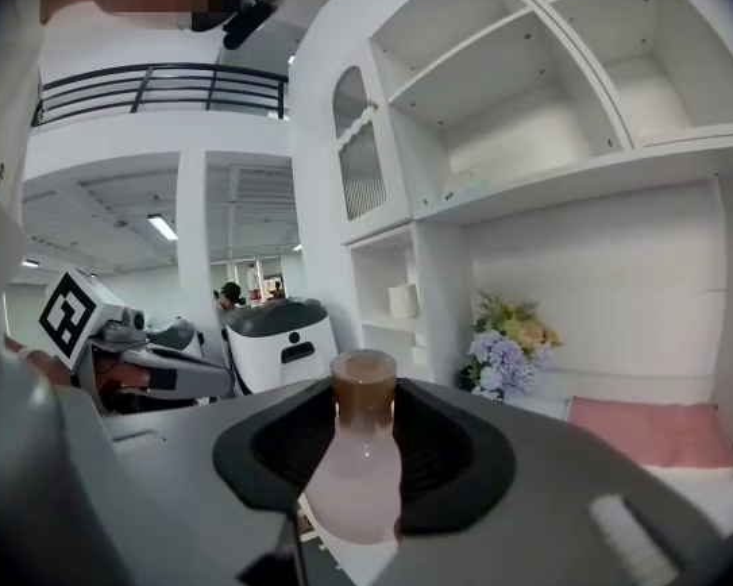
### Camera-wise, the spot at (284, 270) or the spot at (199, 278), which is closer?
The spot at (199, 278) is closer.

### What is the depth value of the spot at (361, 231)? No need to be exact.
Close to 0.6 metres.

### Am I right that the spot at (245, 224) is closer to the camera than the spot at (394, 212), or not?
no

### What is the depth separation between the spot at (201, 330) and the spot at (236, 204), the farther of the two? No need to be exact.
The spot at (236, 204) is 1.2 metres farther back.

